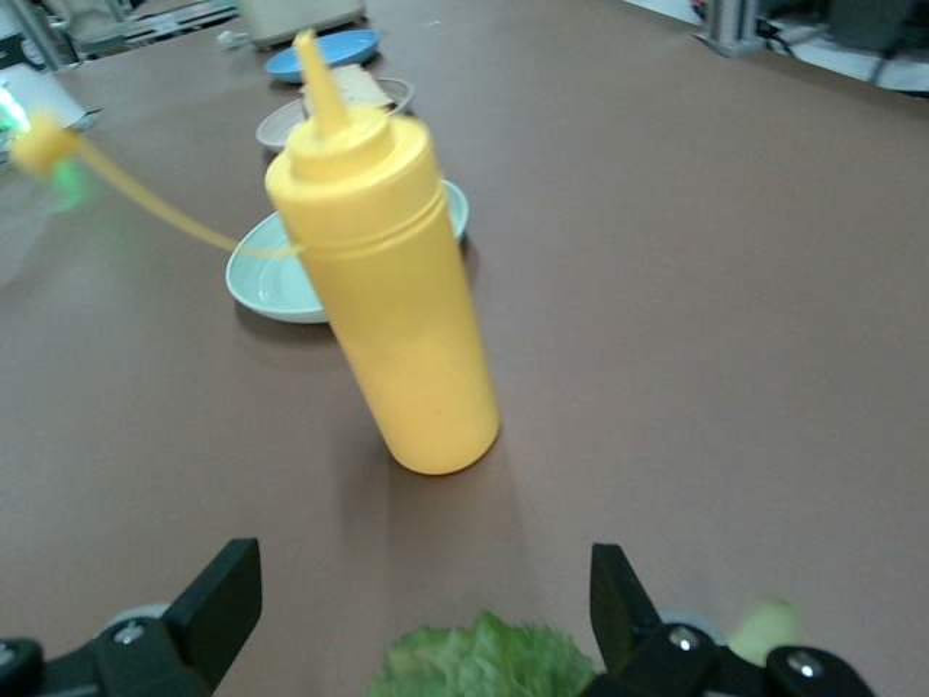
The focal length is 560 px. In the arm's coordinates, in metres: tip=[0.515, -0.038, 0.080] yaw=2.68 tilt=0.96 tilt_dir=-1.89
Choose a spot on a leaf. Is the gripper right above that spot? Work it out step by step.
Leaf: at (486, 661)
Spot straight below the gripper: (479, 645)
Error right in the image ≈ 0.002 m
Error up in the image ≈ -0.007 m
Image right, in the arm's axes = (cos(yaw), sin(yaw)) = (cos(2.68), sin(2.68)) = (-0.895, 0.445)
Image up, in the arm's axes = (-sin(yaw), cos(yaw)) = (-0.445, -0.895)
Move = error right × image right + error up × image up = 0.002 × (-0.895, 0.445) + (-0.007) × (-0.445, -0.895) = (0.001, 0.007) m
New position = tip + move = (0.515, -0.038) + (0.001, 0.007) = (0.516, -0.031) m
Length of the move = √(0.001² + 0.007²) = 0.007 m
Lined up (within 0.02 m)? 0.007 < 0.02, so yes
